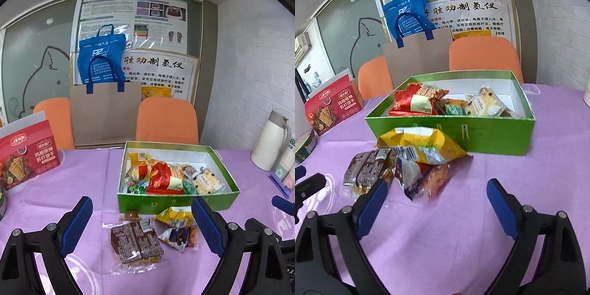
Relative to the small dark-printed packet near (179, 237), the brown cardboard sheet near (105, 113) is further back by 57 centimeters.
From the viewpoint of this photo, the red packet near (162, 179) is 26 centimeters away.
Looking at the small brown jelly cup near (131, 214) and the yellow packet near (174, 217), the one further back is the small brown jelly cup.
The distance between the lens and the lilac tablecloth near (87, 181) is 35 centimeters.
